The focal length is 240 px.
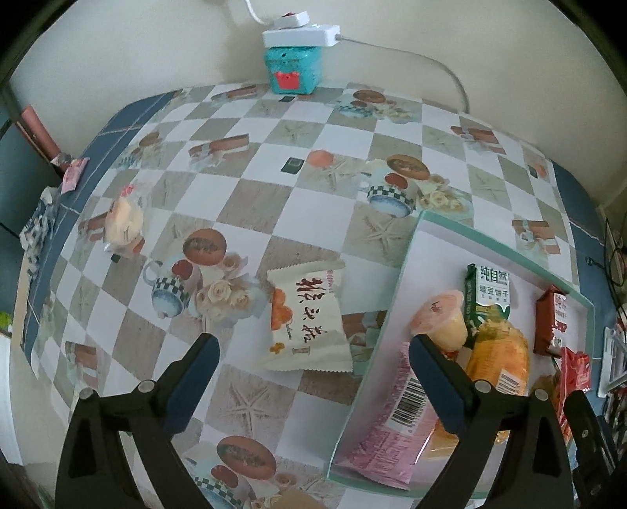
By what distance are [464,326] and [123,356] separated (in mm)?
318

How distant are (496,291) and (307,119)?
30.9 centimetres

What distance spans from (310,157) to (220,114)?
203mm

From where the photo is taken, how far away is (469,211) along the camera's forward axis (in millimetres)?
222

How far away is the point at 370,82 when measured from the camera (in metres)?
0.319

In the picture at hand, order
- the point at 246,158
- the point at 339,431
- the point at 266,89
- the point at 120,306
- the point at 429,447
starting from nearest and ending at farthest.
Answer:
the point at 429,447
the point at 339,431
the point at 120,306
the point at 246,158
the point at 266,89

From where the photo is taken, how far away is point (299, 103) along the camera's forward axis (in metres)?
0.310

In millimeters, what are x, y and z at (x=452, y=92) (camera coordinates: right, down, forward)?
(242, -305, 279)

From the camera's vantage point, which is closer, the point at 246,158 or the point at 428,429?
the point at 428,429

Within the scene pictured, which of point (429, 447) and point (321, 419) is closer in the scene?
point (429, 447)

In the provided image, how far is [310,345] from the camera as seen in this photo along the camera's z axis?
16.6 cm

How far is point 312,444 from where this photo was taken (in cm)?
15.4

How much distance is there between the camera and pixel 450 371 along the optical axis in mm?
74

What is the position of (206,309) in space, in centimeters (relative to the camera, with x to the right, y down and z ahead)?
(-9.5, 3.6, 19.9)

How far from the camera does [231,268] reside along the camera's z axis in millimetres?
212

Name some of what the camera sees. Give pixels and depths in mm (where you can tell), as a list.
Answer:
- clear-wrapped pastry (124, 225)
- teal box (293, 68): 269 mm
- cream snack packet (308, 317): 173 mm
- tabletop (250, 204): 237 mm

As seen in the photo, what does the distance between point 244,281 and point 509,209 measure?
0.321 metres

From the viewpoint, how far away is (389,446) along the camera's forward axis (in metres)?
0.120
